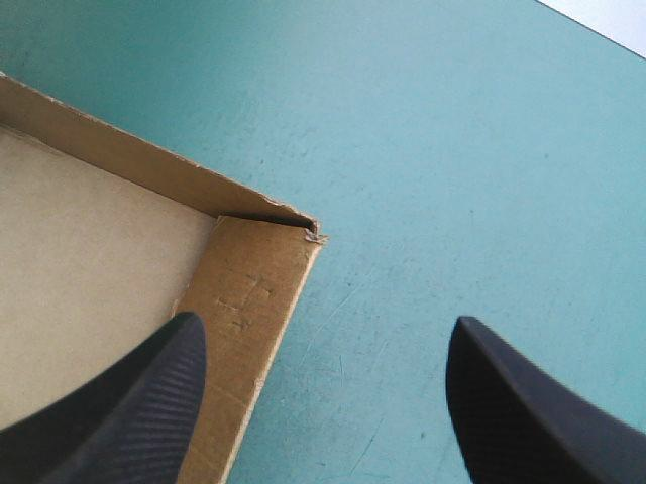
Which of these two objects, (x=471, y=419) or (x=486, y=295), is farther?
(x=486, y=295)

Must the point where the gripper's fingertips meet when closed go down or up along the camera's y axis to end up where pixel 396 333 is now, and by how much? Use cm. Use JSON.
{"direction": "down", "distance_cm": 5.2}

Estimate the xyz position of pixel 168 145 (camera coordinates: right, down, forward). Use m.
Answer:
(-0.110, -0.052, 0.356)

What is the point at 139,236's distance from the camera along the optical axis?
0.338 meters

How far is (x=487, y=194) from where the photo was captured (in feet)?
1.334

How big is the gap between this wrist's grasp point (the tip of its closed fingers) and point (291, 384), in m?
0.237

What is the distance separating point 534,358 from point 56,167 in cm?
37.0

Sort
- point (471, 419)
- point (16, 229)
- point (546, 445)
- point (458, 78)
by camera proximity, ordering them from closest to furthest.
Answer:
point (546, 445) → point (471, 419) → point (16, 229) → point (458, 78)

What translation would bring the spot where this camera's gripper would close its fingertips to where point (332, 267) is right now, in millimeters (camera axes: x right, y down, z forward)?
(6, 4, 244)

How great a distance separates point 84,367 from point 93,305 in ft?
0.127

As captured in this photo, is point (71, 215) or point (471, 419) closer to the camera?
point (471, 419)

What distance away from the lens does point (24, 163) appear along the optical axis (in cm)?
32.7

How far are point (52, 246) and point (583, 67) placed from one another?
457mm

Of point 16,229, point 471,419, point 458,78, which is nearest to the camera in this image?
point 471,419

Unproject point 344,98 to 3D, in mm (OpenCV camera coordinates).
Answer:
(18, -95, 395)

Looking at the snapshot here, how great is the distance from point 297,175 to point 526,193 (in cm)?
19.2

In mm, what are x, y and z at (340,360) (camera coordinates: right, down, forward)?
(13, 101, 354)

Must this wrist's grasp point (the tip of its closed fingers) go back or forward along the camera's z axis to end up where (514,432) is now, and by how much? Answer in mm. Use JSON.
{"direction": "back", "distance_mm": 37}

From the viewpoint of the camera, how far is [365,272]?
371 mm

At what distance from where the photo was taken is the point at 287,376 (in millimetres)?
344

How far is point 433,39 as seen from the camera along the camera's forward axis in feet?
1.393

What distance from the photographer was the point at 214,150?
0.363 meters

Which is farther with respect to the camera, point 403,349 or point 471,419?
point 403,349

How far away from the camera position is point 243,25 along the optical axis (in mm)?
387

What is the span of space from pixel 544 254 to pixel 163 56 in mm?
334

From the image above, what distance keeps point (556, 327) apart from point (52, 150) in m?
0.390

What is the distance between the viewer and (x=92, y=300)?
0.325 metres
